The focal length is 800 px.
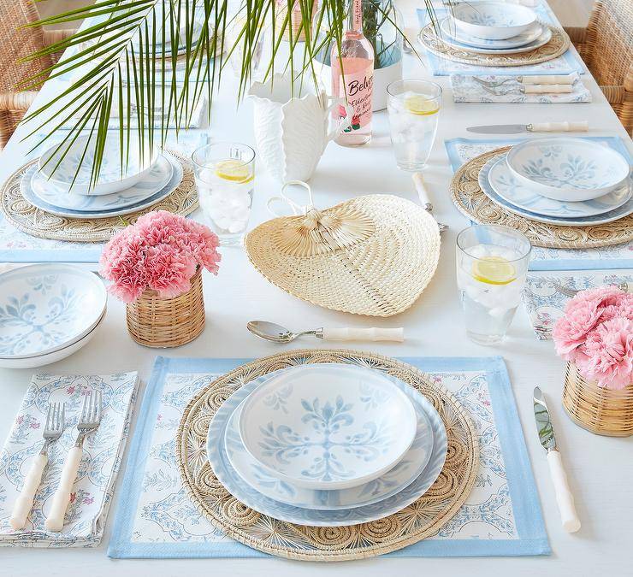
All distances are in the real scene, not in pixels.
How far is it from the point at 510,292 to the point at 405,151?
478 millimetres

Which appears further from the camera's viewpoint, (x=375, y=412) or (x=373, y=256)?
(x=373, y=256)

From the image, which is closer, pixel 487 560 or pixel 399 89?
pixel 487 560

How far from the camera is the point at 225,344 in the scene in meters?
1.00

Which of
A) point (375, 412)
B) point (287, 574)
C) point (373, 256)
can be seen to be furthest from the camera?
point (373, 256)

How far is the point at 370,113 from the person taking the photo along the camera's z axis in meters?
1.45

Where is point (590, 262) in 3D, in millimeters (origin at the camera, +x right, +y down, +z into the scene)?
(391, -38, 1135)

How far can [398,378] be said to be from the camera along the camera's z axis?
0.93 meters

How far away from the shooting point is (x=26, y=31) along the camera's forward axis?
2043 mm

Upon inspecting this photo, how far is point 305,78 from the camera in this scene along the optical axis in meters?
1.37

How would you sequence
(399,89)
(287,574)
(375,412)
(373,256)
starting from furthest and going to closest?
(399,89)
(373,256)
(375,412)
(287,574)

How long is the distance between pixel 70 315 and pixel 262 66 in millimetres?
846

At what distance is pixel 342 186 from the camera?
52.9 inches

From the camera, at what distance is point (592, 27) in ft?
7.23

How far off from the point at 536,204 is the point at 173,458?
0.71 meters

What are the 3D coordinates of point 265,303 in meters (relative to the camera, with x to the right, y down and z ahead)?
(-0.07, 0.02, 1.08)

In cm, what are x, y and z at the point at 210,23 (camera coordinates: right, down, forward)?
(-24, -59, 178)

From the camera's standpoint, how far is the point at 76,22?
374cm

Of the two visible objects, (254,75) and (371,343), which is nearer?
(371,343)

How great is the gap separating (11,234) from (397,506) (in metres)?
0.76

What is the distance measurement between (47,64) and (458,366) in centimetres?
162

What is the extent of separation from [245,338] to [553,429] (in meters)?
0.39

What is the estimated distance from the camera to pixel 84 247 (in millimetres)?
1182
